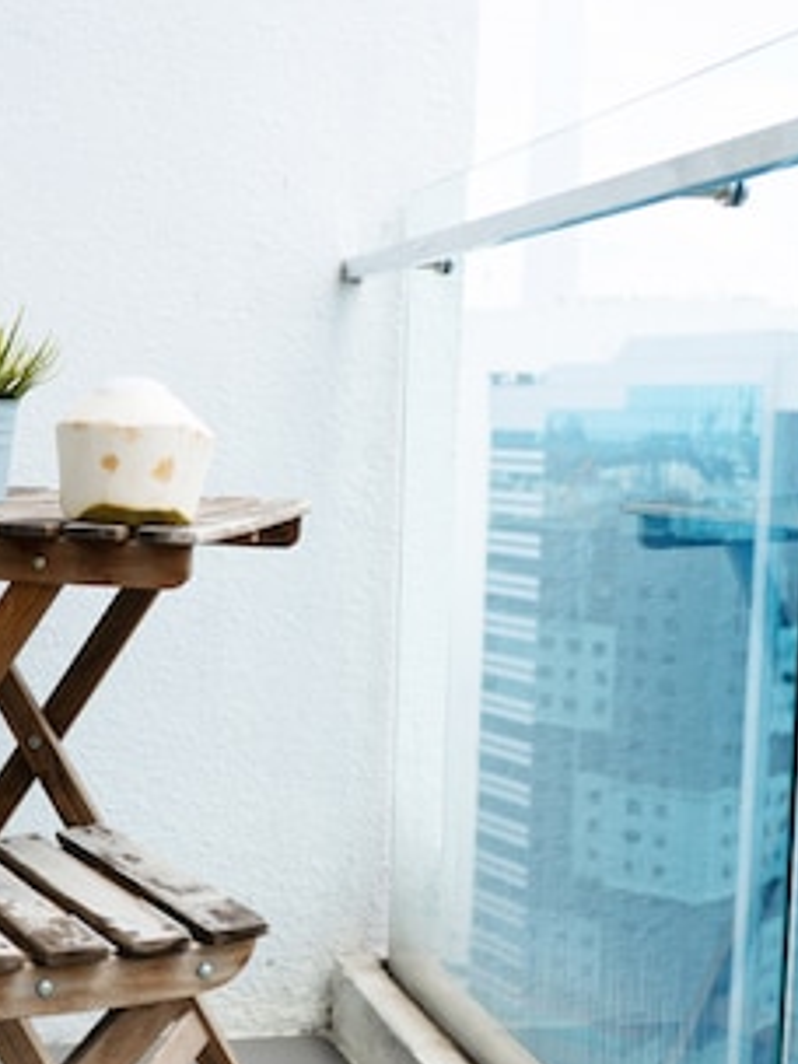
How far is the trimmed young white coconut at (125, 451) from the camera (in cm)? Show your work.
Edge pixels: (56, 449), (214, 449)
Actual size ≈ 15.4 cm
Size in pixels = 214 - 56 = 158 px
Focal length ≈ 1840 px
Distance = focal length × actual size / size in pixels = 1840 × 15.4 / 158 = 179.3 cm
